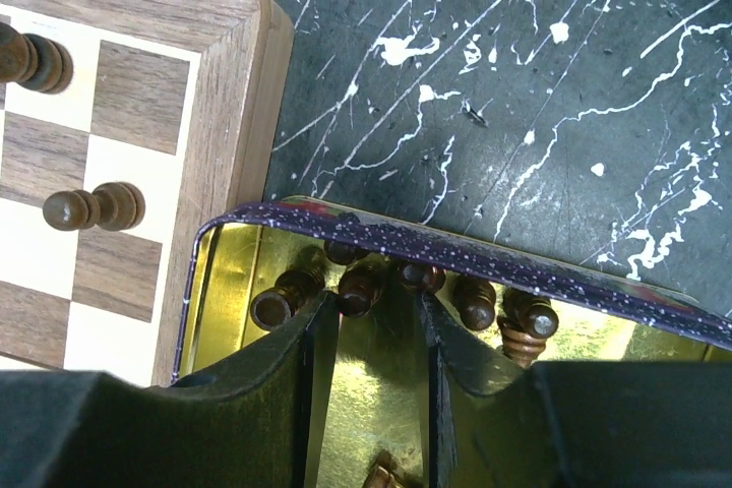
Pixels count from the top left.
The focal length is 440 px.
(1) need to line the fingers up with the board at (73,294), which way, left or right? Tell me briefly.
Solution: Measured against the claw, the board at (73,294) lies left.
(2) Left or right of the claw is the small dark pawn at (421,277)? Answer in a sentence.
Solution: Aligning the TCP with the small dark pawn at (421,277) requires a shift to the right.
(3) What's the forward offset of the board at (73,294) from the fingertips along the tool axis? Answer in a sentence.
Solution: For the fingertips to be even with the board at (73,294), the arm must advance 6 millimeters.
